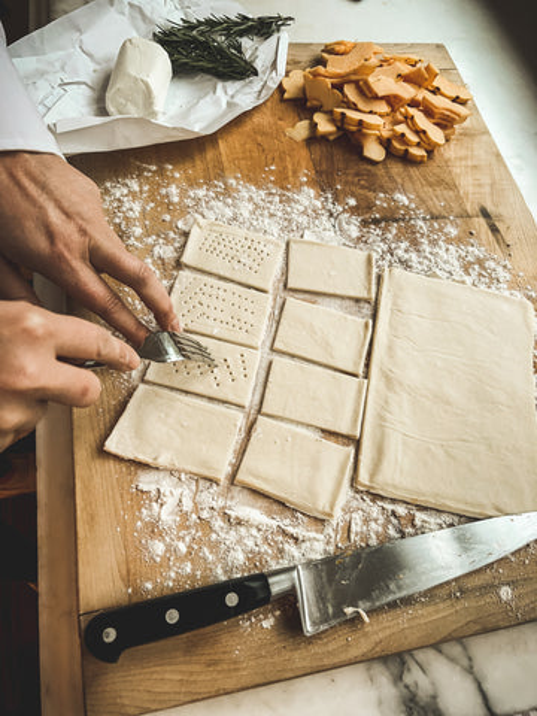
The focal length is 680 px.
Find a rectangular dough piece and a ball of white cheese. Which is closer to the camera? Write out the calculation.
Rectangular dough piece: pixel (176, 433), depth ≈ 50.3 cm
Ball of white cheese: pixel (139, 79), depth ≈ 59.5 cm
Comparison: 50.3 < 59.5
Answer: rectangular dough piece
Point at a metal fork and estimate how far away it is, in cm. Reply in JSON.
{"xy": [167, 349], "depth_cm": 50.6}
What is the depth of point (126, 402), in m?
0.516
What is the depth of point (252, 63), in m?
0.673
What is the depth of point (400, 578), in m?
0.462
